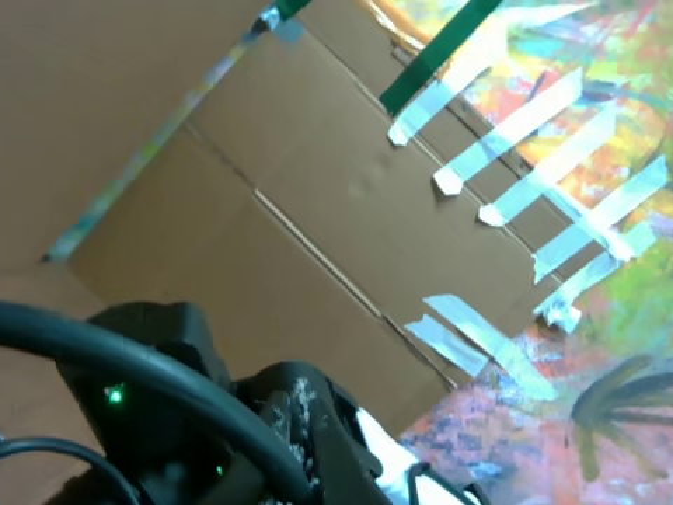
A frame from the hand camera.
Need depth of the colourful painting located at (641, 211) from the camera. (Unit: millimeters) Answer in a sentence.
Answer:
The distance from the camera to the colourful painting located at (641, 211) is 947 millimeters.
the depth at the cardboard wall located at (205, 167) in millimeters? Answer in a sentence.
Answer:
Seen from the camera, the cardboard wall located at (205, 167) lies at a depth of 980 millimeters.
What distance separates the surface at (398, 373) from the camera in millimeters? Answer in a sentence.
Answer:
Relative to the camera, the surface at (398, 373) sits at a depth of 1005 millimeters.
Looking at this photo, what's the depth of the surface at (96, 156) in millimeters? Answer in a sentence.
Answer:
The distance from the camera to the surface at (96, 156) comes out to 835 millimeters.
Camera distance of the surface at (7, 79) in millimeters? Answer in a sentence.
Answer:
The estimated depth of the surface at (7, 79) from the camera is 534 millimeters.
Calculate the distance from the colourful painting located at (641, 211) to the cardboard wall located at (205, 167). (Unit: millimeters) Answer in a sentence.
Answer:
The actual distance between the colourful painting located at (641, 211) and the cardboard wall located at (205, 167) is close to 901 millimeters.
The surface at (398, 373) from the surface at (96, 156), distance in millimeters? Answer in a sentence.
Answer:
The actual distance between the surface at (398, 373) and the surface at (96, 156) is close to 762 millimeters.
How far back from the lens is the surface at (586, 205) in millimeters? Answer in a sentence.
Answer:
Looking through the camera, the surface at (586, 205) is about 951 millimeters away.
